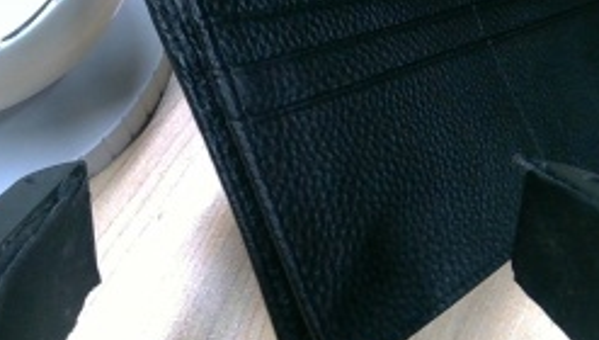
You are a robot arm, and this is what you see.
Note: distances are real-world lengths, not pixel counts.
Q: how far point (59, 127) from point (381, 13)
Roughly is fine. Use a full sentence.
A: The distance from point (59, 127) to point (381, 13) is 112 mm.
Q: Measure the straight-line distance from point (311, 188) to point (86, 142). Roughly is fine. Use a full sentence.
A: Going straight from point (311, 188) to point (86, 142) covers 92 mm.
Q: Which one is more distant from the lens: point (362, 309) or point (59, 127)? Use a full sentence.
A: Of point (362, 309) and point (59, 127), the more remote from the camera is point (59, 127).
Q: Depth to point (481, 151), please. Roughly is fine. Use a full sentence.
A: The scene depth at point (481, 151) is 148 mm.
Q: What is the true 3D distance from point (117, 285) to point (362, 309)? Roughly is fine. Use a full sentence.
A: Point (117, 285) and point (362, 309) are 86 mm apart.
